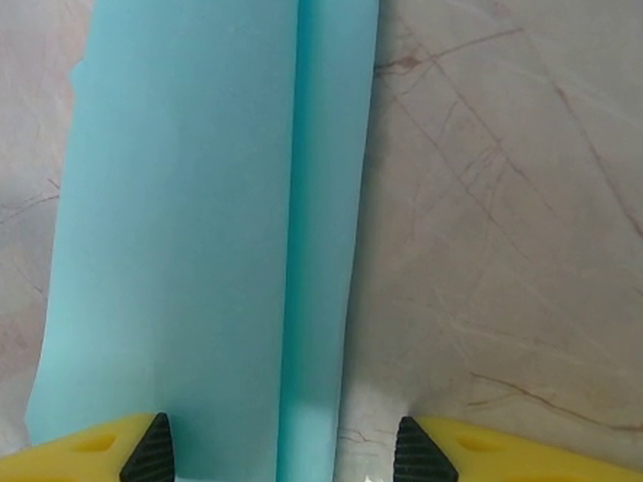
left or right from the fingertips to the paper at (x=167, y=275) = left
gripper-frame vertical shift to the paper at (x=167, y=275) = up by 2.6 cm
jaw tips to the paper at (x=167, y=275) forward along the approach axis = 0.9 cm
